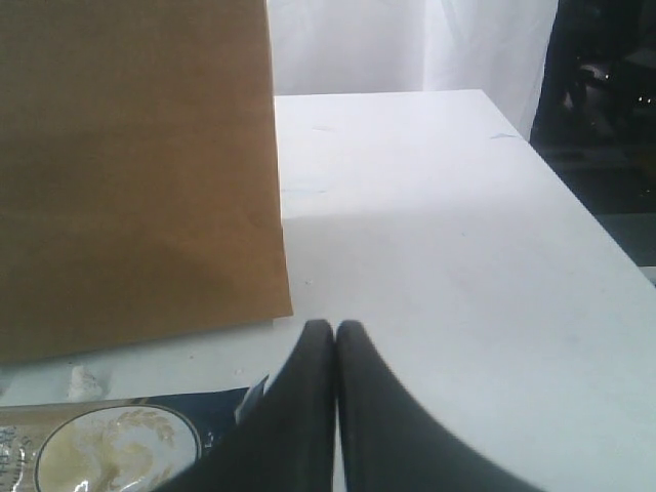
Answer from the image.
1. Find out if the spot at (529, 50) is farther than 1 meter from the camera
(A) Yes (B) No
B
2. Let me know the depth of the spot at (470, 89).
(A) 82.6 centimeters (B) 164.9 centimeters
A
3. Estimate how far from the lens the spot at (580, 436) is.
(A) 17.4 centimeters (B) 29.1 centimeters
B
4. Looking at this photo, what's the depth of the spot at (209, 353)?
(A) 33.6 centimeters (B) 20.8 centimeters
A
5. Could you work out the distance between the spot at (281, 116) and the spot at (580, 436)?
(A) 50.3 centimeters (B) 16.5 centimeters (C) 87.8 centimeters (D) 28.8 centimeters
A
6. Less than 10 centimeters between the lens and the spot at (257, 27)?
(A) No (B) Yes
A
